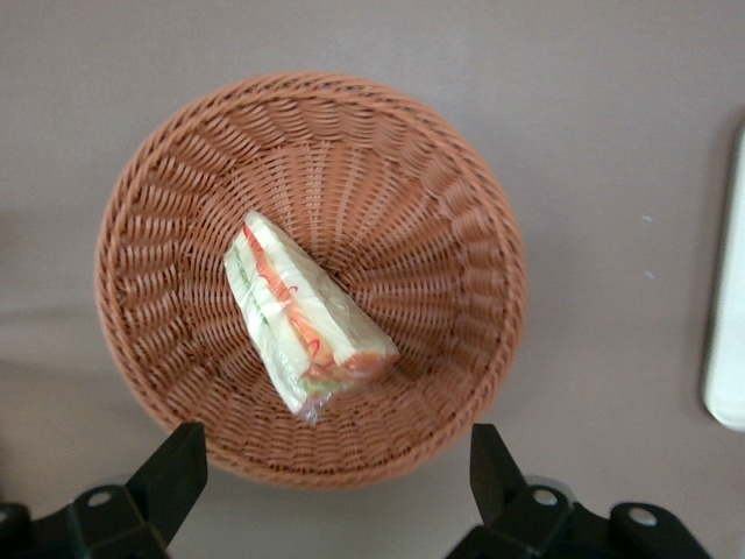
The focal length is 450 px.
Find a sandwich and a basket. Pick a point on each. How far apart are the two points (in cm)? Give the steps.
Sandwich: at (305, 315), depth ≈ 25.6 cm
Basket: at (431, 233), depth ≈ 33.7 cm
Gap in the image plane ≈ 9.8 cm
Depth gap = 33.7 − 25.6 = 8.1 cm
Distance = √(gap in the image plane² + depth gap²) = √(9.8² + 8.1²) = 12.7 cm
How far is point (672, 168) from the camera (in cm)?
33.9
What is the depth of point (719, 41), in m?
0.318
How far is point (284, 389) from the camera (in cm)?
24.0
